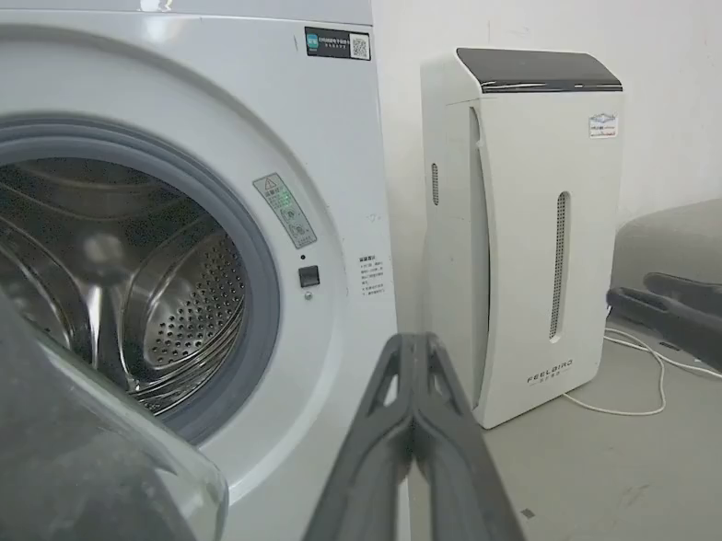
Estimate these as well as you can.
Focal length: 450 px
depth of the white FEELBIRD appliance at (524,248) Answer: 85.6cm or so.
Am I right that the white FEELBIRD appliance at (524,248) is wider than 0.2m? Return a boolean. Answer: True
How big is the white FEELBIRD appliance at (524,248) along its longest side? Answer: Estimated 74.7cm.
